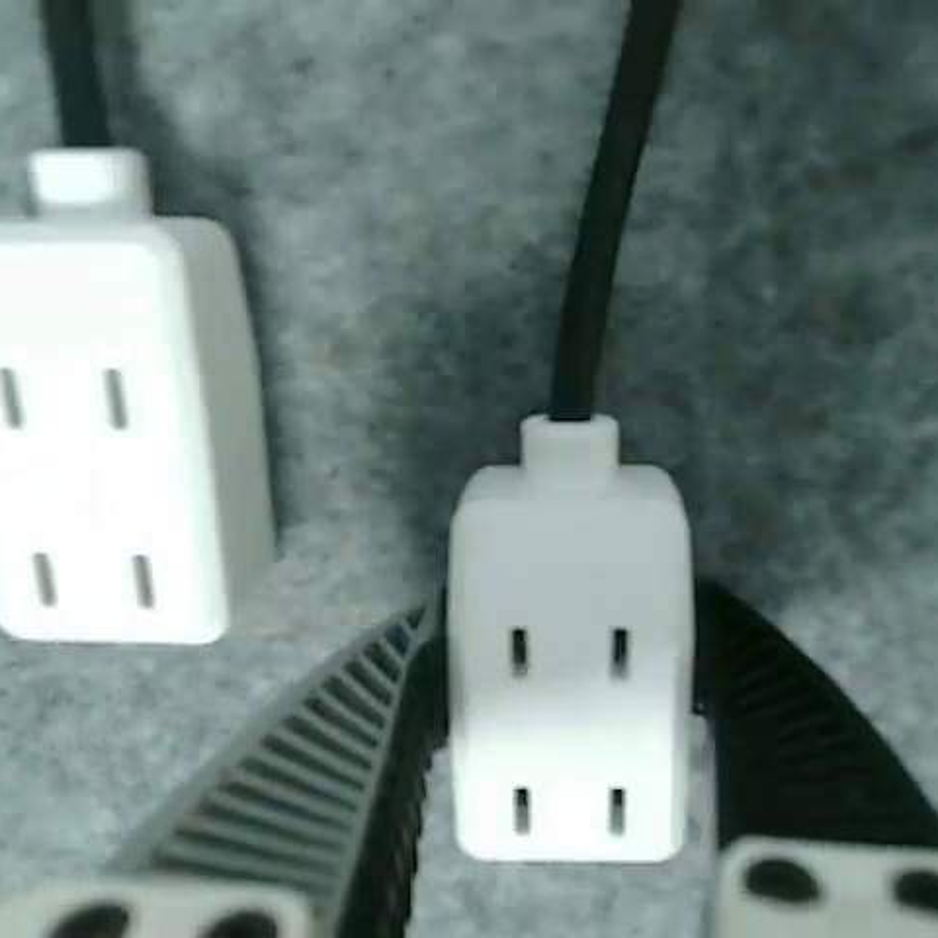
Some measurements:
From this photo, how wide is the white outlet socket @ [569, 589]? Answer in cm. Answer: 2.9 cm
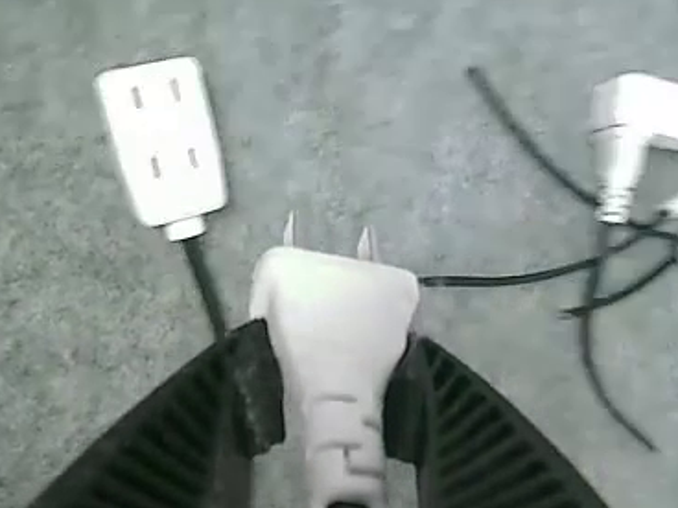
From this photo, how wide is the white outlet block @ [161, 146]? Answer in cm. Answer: 3.1 cm
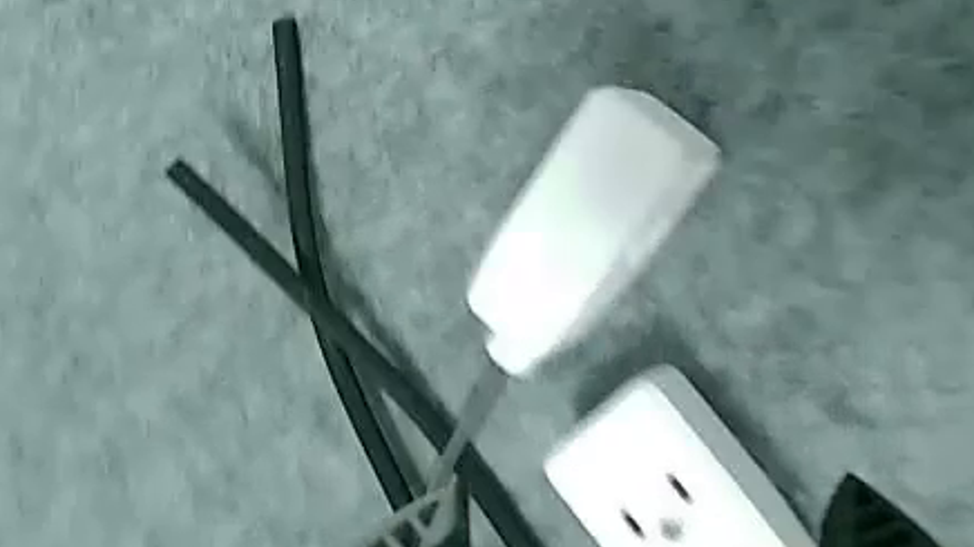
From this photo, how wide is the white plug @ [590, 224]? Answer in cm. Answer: 2.9 cm
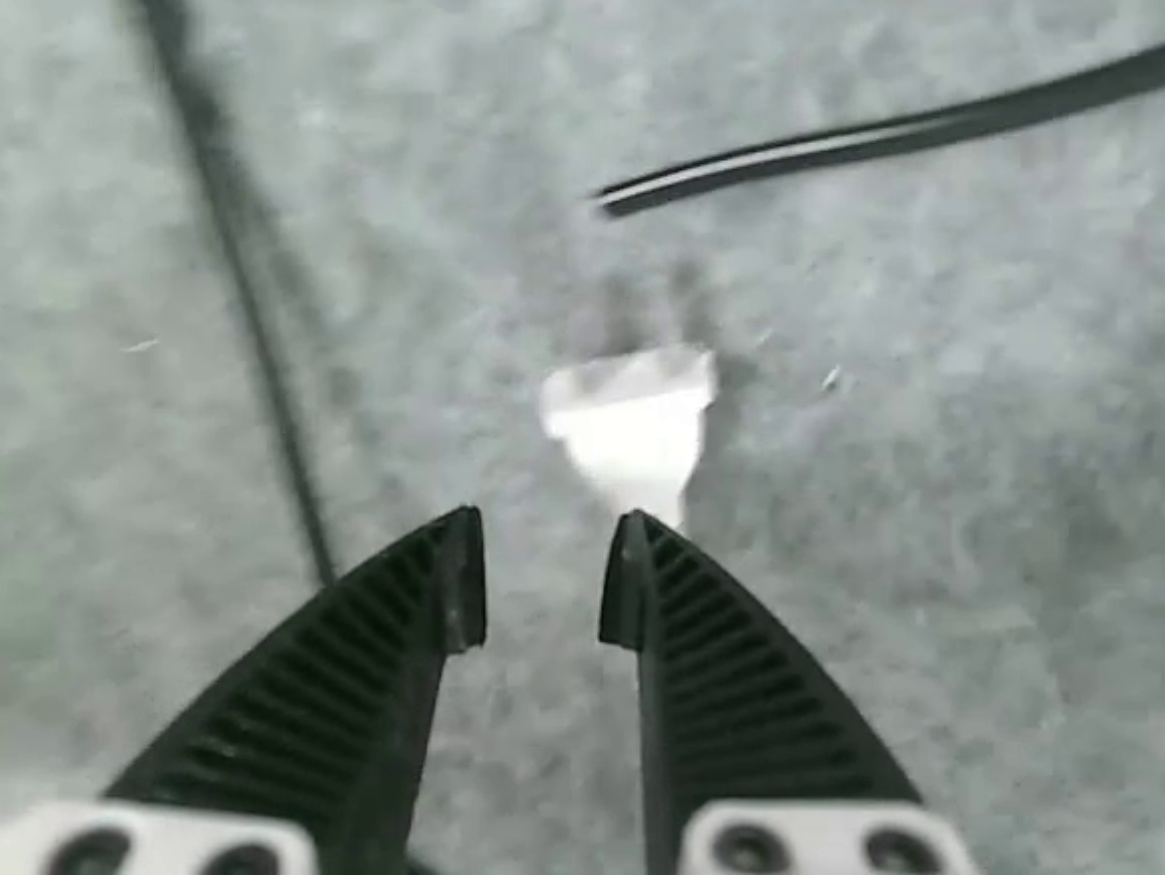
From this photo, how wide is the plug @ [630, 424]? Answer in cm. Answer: 2.7 cm
